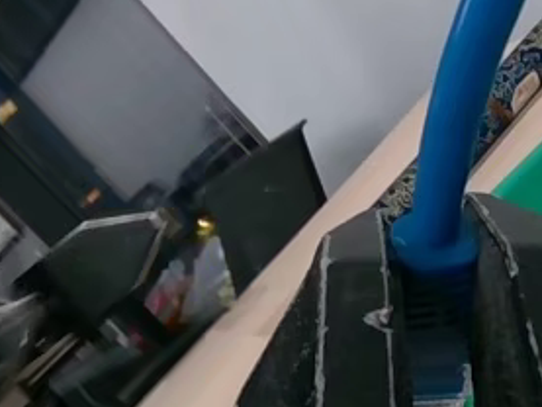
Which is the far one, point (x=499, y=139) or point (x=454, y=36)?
point (x=499, y=139)

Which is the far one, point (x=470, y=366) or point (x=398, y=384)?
point (x=470, y=366)

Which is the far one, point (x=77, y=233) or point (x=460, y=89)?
point (x=77, y=233)

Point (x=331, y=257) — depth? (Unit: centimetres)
approximately 8.0 cm

